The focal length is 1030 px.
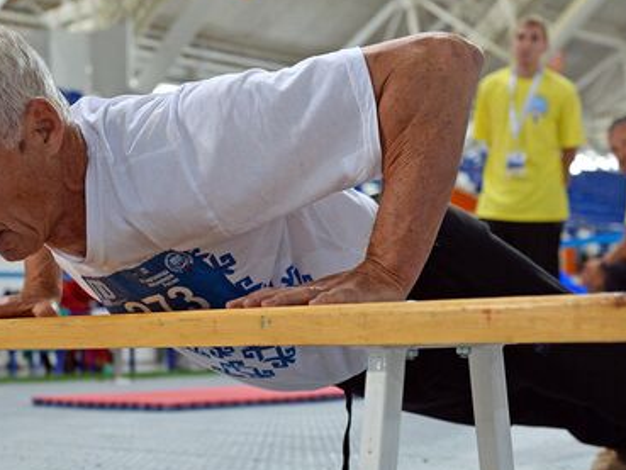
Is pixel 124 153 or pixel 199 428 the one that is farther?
pixel 199 428

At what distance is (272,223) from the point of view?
135cm

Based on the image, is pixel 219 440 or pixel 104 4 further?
pixel 104 4

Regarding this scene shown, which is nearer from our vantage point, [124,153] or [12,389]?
[124,153]

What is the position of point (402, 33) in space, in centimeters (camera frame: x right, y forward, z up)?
(129, 1495, 290)

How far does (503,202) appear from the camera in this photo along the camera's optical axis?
3.55 meters

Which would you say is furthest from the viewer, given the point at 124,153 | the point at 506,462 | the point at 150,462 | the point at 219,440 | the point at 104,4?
the point at 104,4

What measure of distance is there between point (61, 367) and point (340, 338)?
25.9ft

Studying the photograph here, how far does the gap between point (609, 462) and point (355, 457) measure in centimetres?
63

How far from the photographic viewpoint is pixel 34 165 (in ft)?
3.92

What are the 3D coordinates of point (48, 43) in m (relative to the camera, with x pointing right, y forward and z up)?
(-3.05, 11.82, 2.21)

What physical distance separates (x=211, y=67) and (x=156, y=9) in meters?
1.98

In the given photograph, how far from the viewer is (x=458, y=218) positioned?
1553mm

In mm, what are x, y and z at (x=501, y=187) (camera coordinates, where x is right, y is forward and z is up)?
(647, 3586, 163)

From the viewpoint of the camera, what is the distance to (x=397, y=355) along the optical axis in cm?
94

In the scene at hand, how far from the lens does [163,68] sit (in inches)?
474

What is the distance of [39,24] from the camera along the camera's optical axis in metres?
12.6

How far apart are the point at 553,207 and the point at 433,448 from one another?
3.79 feet

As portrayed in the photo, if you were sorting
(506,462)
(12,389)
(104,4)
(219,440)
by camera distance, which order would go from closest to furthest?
(506,462) → (219,440) → (12,389) → (104,4)

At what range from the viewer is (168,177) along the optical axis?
47.2 inches

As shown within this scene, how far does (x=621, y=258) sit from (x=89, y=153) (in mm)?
2858

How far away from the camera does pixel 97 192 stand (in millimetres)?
1219

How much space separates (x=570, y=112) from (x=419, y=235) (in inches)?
106
